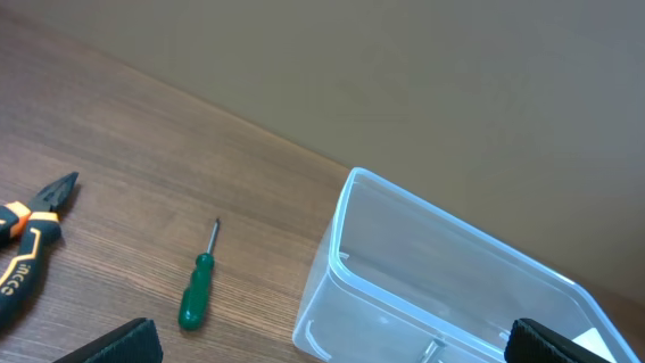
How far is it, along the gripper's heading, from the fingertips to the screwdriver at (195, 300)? around 14.1 cm
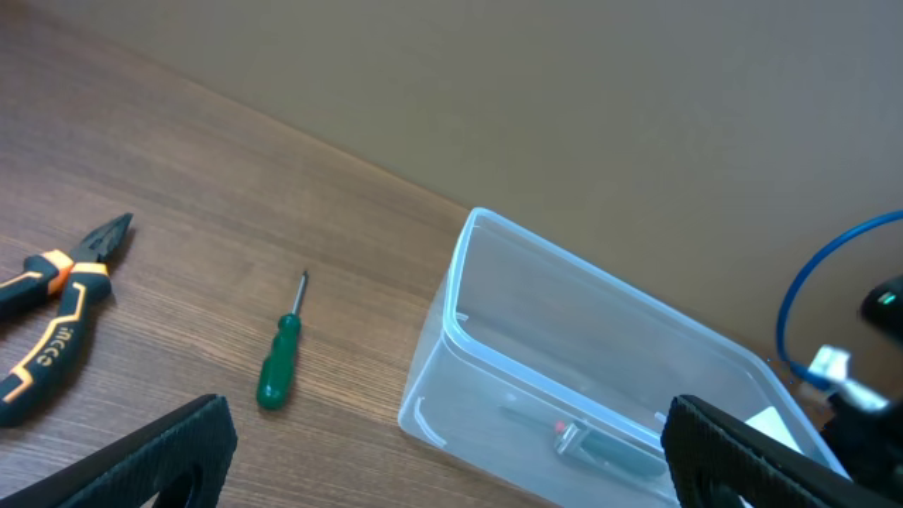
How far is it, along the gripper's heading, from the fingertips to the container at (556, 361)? around 27.8 cm
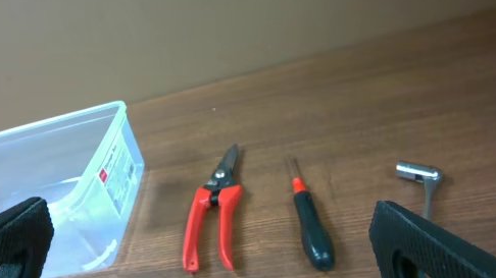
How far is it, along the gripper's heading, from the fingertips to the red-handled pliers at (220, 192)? around 20.1 cm
